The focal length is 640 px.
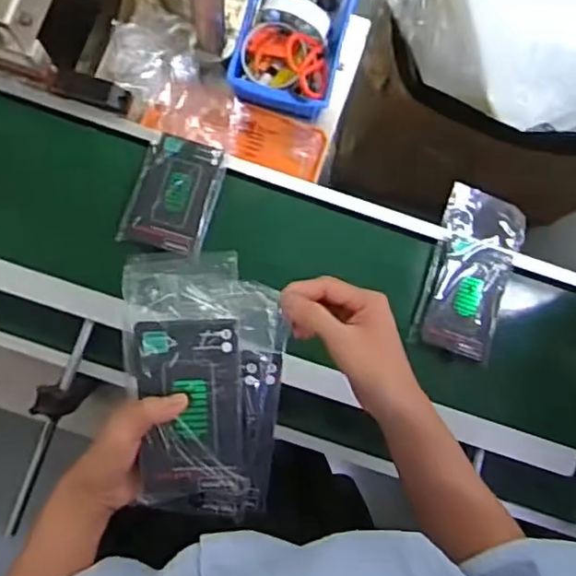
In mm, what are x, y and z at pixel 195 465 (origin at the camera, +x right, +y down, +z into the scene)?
(-70, 136, 490)

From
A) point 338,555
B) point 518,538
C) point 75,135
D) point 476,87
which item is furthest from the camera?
point 476,87

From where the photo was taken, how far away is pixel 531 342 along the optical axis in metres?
0.90

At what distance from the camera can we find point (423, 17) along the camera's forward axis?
1.00 metres

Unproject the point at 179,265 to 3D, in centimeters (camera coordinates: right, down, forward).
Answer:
(-8.4, -1.7, 49.3)

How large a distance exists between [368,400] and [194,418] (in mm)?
134

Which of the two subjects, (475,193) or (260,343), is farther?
(475,193)

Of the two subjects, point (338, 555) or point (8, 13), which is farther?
point (8, 13)

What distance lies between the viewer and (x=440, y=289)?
737 mm

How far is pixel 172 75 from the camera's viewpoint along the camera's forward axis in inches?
32.44

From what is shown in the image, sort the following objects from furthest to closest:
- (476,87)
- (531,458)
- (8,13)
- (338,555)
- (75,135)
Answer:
(476,87)
(75,135)
(531,458)
(8,13)
(338,555)

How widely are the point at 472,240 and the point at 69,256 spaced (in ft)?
1.70

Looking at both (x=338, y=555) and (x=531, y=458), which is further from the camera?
(x=531, y=458)

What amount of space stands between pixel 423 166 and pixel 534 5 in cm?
33.8

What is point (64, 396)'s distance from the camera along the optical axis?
648 mm

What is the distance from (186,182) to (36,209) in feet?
0.75

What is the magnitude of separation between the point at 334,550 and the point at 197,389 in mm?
149

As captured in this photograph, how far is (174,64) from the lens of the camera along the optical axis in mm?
822

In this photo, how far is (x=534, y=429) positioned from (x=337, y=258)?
426mm

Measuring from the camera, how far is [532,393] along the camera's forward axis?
927mm

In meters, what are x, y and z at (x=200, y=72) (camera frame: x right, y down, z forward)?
(-0.115, -0.284, 0.835)

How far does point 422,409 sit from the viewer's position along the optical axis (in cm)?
48.6

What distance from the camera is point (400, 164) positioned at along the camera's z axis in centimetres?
113.6
